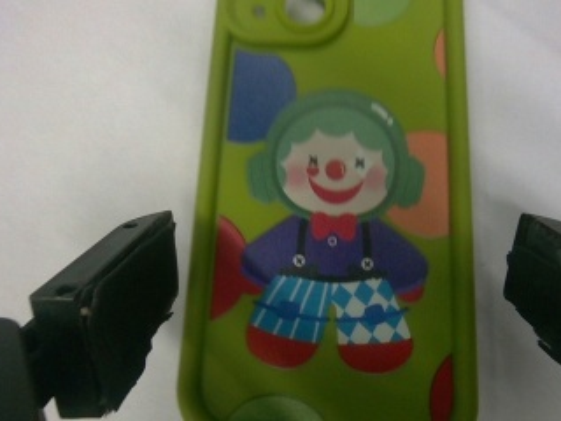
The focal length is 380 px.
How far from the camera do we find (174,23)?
0.132 meters

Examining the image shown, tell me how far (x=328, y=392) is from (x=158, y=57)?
11.6 cm

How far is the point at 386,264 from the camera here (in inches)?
3.96

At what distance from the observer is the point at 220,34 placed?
11.6cm

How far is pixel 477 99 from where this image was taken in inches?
4.64

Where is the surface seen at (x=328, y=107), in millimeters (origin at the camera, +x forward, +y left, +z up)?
(110, -14, 30)

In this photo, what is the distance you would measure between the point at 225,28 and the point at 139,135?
4.3cm

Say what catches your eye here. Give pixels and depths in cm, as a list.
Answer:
- green phone case [335, 211]: 10.4 cm

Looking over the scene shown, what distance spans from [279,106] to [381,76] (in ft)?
0.103

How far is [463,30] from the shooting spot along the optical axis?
11.1 centimetres

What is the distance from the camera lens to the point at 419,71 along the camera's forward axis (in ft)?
0.360

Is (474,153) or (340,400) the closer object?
(340,400)

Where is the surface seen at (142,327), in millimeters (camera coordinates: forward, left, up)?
(77, 27, -23)

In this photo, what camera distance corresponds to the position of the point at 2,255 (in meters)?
0.122

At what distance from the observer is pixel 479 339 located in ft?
0.344

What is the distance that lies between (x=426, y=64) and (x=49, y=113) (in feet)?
0.398

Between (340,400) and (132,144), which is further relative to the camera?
(132,144)
